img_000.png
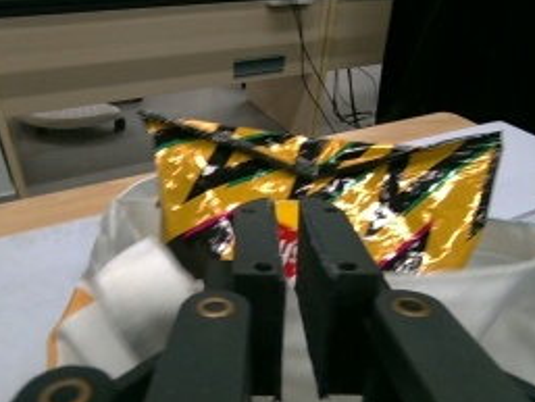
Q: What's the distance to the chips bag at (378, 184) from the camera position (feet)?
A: 0.7ft
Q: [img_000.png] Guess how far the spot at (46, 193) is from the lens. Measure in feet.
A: 5.1ft
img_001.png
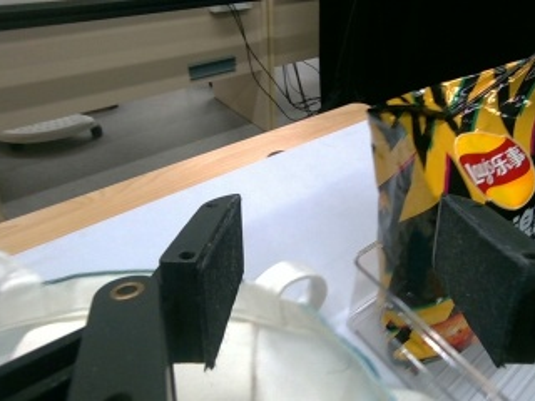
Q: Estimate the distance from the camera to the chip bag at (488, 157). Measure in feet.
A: 0.7ft
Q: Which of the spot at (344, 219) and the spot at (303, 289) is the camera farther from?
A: the spot at (344, 219)
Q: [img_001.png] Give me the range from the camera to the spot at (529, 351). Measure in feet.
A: 0.2ft
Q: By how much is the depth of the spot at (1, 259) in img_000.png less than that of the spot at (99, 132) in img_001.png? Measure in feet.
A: 4.8ft
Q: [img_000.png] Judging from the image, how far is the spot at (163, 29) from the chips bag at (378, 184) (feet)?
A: 4.6ft
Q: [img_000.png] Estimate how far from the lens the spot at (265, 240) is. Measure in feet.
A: 0.3ft
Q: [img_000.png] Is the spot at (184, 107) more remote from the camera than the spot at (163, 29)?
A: yes
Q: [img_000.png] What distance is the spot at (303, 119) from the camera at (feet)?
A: 6.5ft
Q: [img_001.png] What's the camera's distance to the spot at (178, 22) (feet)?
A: 4.5ft
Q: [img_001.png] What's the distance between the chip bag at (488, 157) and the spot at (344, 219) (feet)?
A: 0.7ft
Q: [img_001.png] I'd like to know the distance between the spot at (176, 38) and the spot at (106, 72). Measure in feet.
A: 0.9ft
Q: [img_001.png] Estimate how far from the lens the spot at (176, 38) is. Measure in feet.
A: 4.6ft
